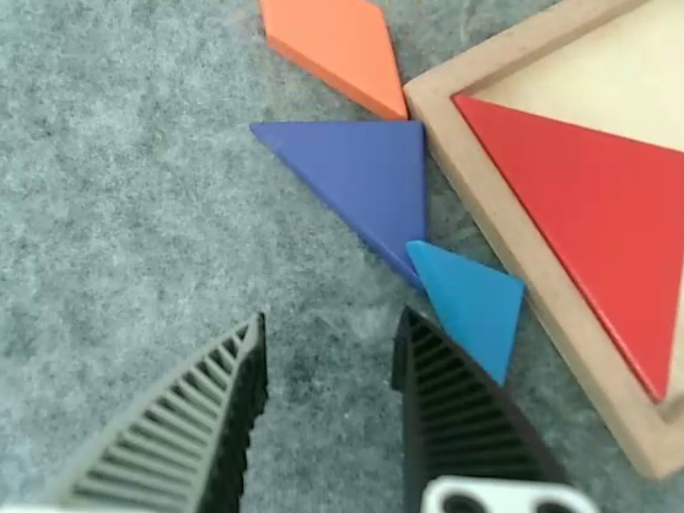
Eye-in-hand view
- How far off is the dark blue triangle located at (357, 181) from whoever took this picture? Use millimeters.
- Around 147 mm.
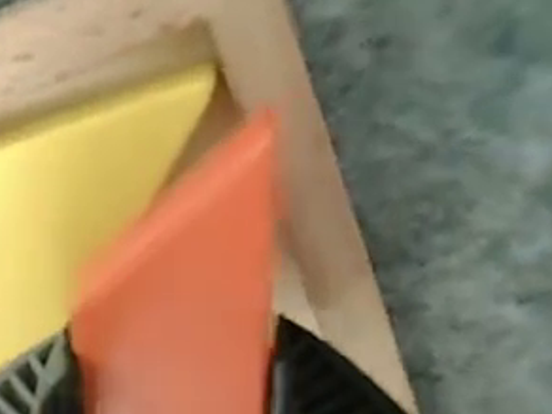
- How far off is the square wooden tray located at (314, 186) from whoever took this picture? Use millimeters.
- Around 122 mm.
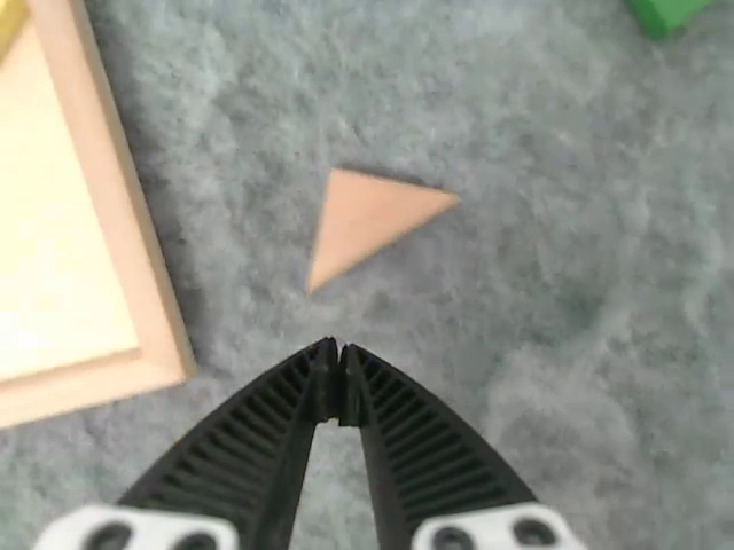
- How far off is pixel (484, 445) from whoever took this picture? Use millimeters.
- Around 94 mm.
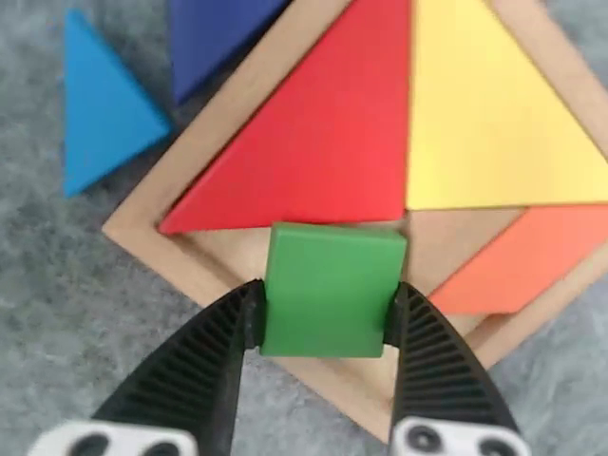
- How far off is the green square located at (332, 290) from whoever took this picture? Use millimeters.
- Around 123 mm.
